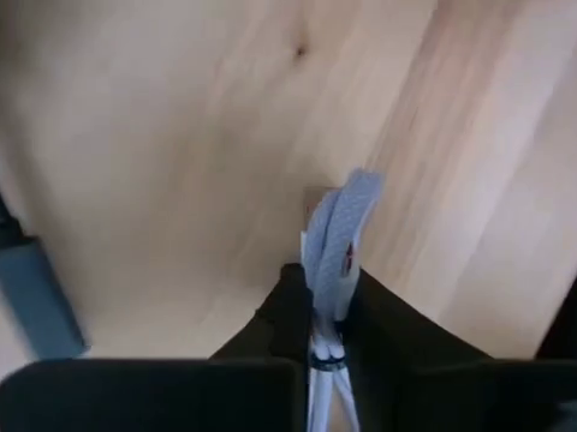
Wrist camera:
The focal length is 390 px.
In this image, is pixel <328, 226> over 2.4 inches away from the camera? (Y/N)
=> Y.
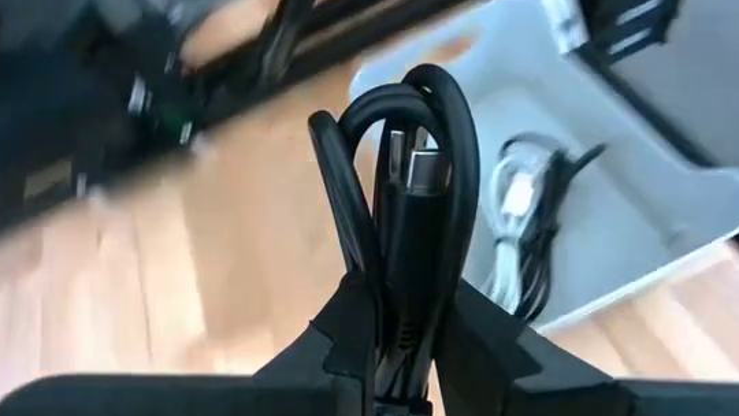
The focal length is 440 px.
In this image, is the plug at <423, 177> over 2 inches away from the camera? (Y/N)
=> Y.
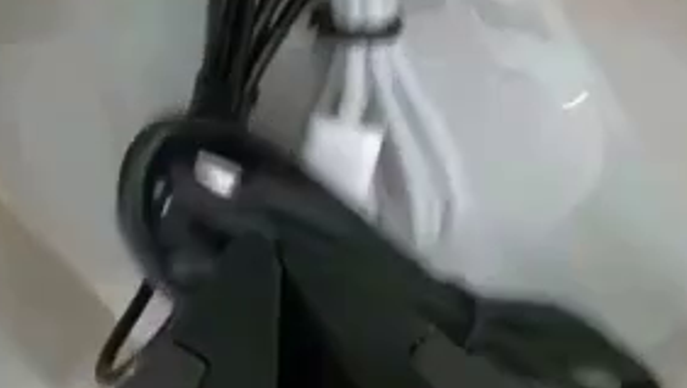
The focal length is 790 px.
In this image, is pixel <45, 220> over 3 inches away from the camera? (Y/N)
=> Y.
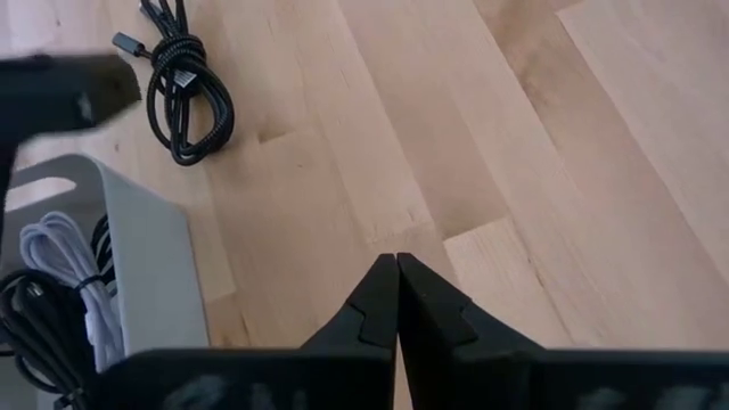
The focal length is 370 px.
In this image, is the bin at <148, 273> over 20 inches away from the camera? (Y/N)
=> N.
